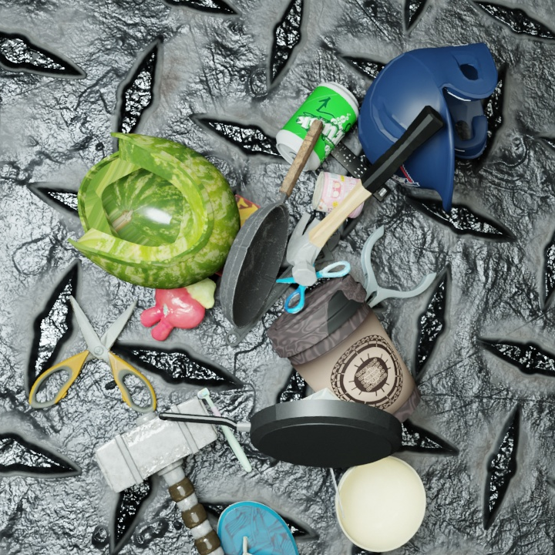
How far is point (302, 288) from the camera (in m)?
1.128
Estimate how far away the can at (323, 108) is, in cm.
118.5
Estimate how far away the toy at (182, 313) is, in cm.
113.1
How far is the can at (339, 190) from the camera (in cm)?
119.4
